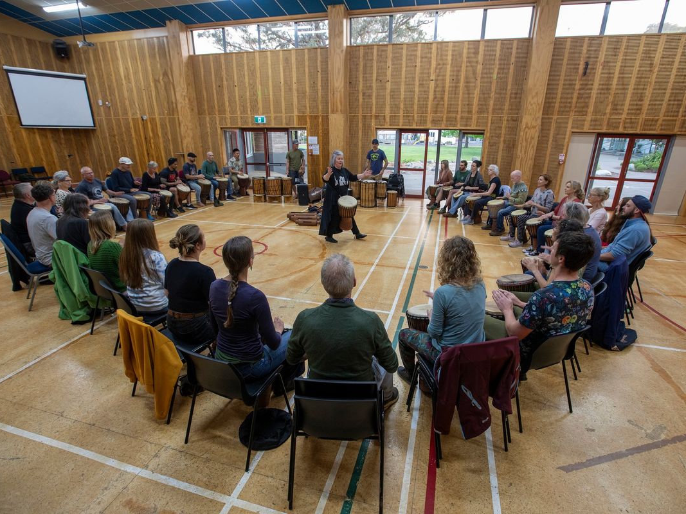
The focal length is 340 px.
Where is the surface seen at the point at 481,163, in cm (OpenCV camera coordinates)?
(424, -285, 1029)

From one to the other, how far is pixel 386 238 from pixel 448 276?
17.2ft

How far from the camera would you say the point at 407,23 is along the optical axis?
34.3ft

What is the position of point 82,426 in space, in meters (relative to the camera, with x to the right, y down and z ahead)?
(-2.00, 1.30, 2.69)

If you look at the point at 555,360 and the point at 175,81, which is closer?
the point at 555,360

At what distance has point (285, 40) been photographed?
1157cm

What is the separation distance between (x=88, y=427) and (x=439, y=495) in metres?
2.62

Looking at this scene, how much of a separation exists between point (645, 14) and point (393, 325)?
11.1m

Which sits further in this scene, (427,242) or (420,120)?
(420,120)

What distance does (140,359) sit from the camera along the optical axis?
262 centimetres

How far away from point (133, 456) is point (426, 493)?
2006 mm

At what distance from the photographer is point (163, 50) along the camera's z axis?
12489 millimetres

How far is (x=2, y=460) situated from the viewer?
240 centimetres

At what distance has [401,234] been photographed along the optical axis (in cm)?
787

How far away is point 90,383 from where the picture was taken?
124 inches

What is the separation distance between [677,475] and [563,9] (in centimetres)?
1129

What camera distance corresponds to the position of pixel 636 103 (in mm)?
9144

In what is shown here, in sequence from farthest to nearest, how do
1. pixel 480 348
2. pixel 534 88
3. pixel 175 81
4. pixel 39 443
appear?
pixel 175 81 > pixel 534 88 > pixel 39 443 > pixel 480 348

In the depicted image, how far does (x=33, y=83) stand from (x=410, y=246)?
14.0m

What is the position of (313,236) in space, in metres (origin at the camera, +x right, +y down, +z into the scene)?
(-0.65, -0.46, 7.70)

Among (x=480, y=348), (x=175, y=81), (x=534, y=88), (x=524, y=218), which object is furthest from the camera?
(x=175, y=81)

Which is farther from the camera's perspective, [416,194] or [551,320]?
[416,194]

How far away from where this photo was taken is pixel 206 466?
2.34 metres
